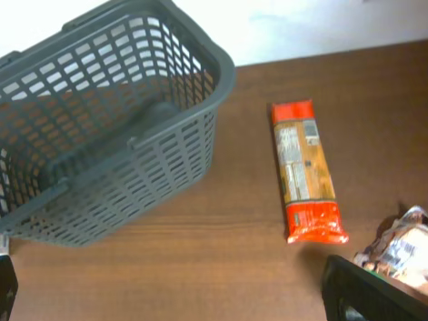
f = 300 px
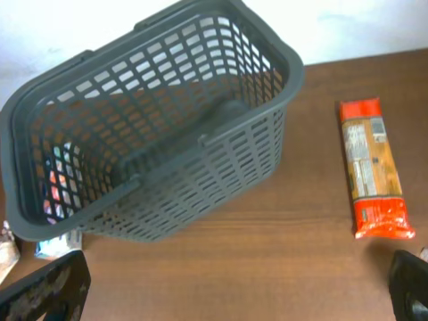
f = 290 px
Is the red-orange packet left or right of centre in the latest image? right
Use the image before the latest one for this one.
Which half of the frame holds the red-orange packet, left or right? right
